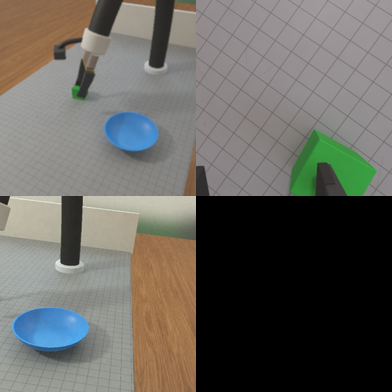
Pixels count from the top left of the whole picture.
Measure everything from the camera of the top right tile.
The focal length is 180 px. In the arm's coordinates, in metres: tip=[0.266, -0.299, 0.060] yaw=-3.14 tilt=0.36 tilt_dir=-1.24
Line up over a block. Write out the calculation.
Block: pixel (340, 161)
Spot straight below the gripper: (273, 155)
Gap right in the picture ≈ 0.048 m
Gap up in the picture ≈ 0.009 m (measured in the arm's xy plane; from this camera angle, the point appears below the landing spot)
Picture right, in the arm's axes = (cos(yaw), sin(yaw)) = (cos(-3.14), sin(-3.14)) = (-1.000, -0.002)
Picture up, in the arm's axes = (-sin(yaw), cos(yaw)) = (0.002, -1.000)
Move = gap right × picture right + gap up × picture up = 0.048 × (-1.000, -0.002) + 0.009 × (0.002, -1.000) = (-0.048, -0.009) m
New position = tip + move = (0.266, -0.299) + (-0.048, -0.009) = (0.218, -0.308) m
Length of the move = √((-0.048)² + (-0.009)²) = 0.049 m
Lined up before the move (within 0.02 m)? 0.049 ≥ 0.02, so no
